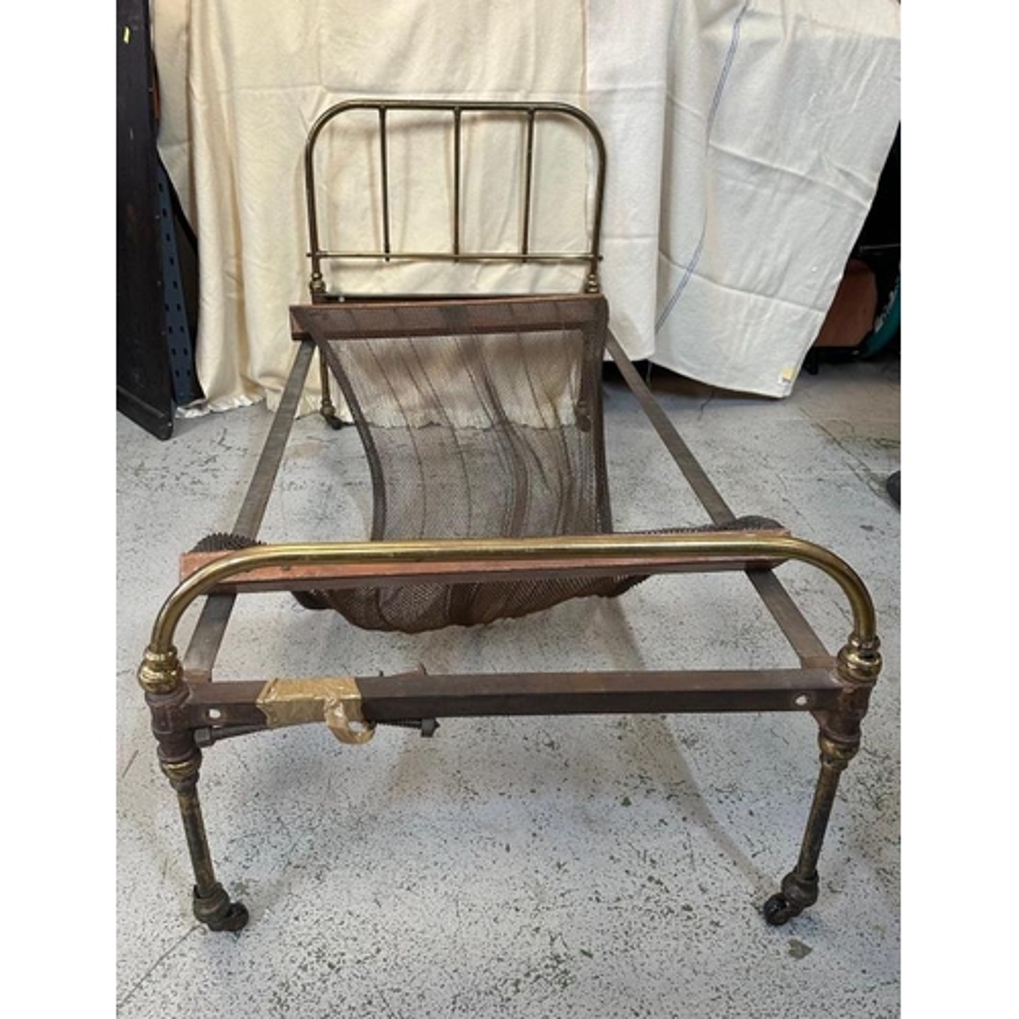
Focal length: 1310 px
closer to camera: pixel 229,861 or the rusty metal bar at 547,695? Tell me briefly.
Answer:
the rusty metal bar at 547,695
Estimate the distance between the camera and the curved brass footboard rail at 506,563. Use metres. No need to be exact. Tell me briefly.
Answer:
Approximately 1.7 m.
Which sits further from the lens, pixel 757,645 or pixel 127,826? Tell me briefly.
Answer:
Pixel 757,645 is farther.
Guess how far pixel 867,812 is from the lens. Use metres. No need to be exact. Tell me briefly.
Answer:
Maybe 2.1 m.
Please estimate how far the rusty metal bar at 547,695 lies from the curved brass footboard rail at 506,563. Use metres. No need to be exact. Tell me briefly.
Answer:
It's about 0.2 m.
